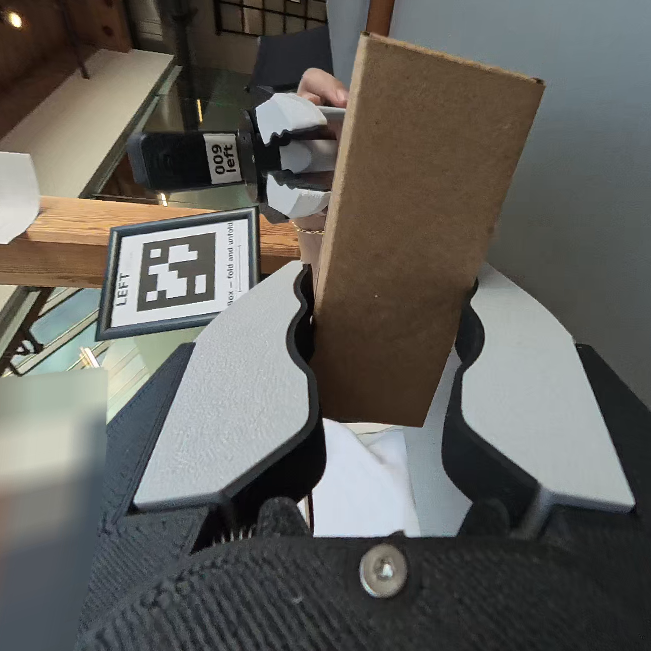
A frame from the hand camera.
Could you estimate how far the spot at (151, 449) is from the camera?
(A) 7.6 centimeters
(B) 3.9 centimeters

A

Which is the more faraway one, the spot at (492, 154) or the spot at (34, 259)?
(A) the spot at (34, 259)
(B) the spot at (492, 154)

A

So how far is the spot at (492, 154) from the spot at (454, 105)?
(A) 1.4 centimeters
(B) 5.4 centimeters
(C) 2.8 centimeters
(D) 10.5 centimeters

A

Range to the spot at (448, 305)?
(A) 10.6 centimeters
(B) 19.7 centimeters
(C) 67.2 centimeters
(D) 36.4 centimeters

A

